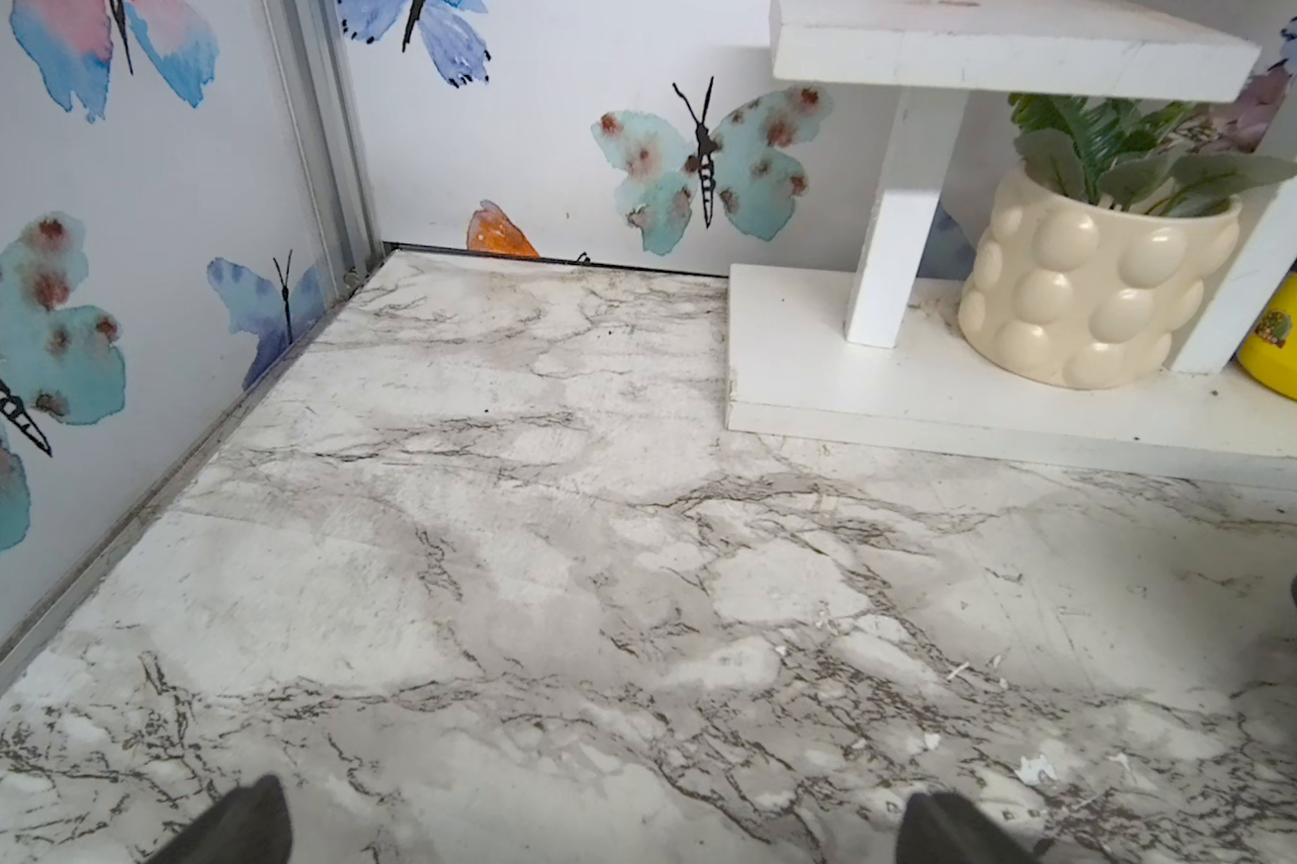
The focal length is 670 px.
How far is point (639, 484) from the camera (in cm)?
30.0
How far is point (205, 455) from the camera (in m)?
0.320
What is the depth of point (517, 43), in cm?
42.9
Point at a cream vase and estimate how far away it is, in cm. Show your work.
Position in the image: (1083, 287)
Opposite edges: (1080, 388), (1108, 209)
Span in the image = √((1108 - 1080)² + (388 - 209)²) = 181 px
Physical span ≈ 8.0 cm
Distance from the camera = focal length × physical span / span in the image = 670 × 8.0 / 181 = 29.6 cm
